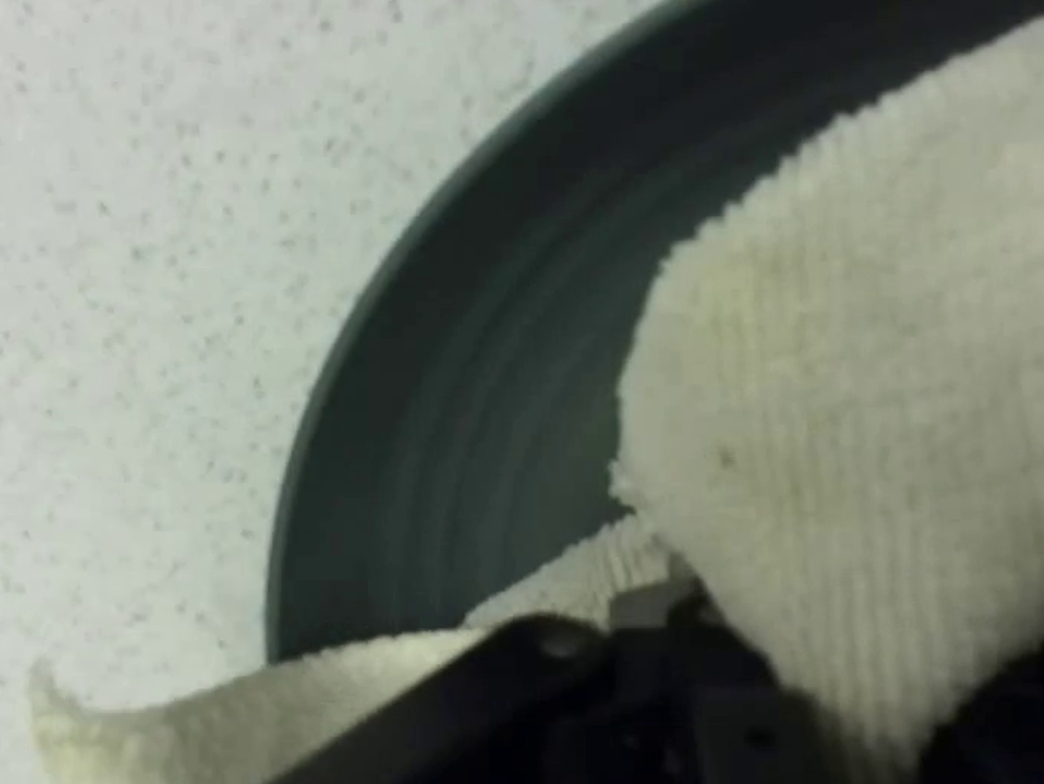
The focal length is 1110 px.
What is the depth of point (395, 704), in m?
0.110
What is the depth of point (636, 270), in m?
0.181
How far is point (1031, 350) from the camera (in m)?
0.114
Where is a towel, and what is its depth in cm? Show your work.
Location: (984, 333)
Edges: (643, 314), (932, 733)
Size in the image = √((932 - 643)² + (733 - 314)²) = 509 px
True size ≈ 5.6 cm
Depth = focal length × true size / size in the image = 1110 × 5.6 / 509 = 12.2 cm
